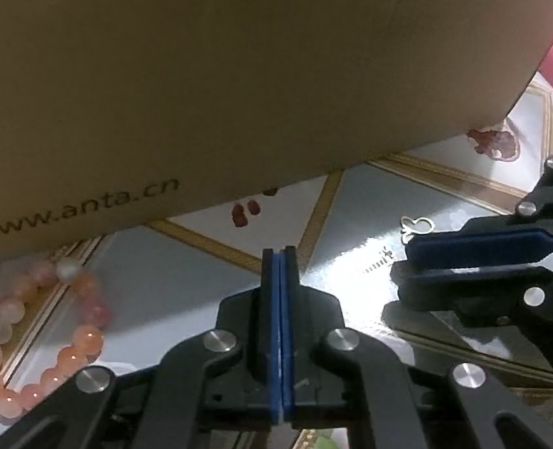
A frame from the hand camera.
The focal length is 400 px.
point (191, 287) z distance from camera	13.4 centimetres
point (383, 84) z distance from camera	13.0 centimetres
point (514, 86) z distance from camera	18.1 centimetres
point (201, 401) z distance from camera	7.0 centimetres
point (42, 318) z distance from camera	11.8 centimetres
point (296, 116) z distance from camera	12.6 centimetres
